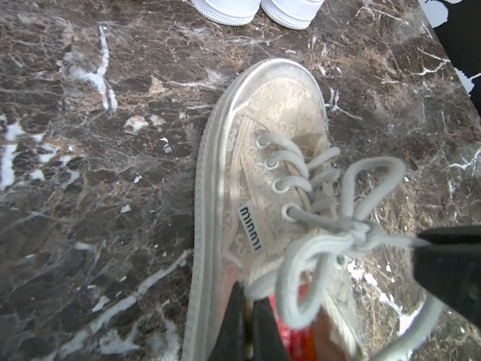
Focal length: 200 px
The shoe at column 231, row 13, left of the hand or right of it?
left
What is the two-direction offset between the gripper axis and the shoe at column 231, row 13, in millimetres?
11 mm to the left, 131 mm up
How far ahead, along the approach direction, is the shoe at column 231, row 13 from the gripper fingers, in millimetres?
around 180 mm
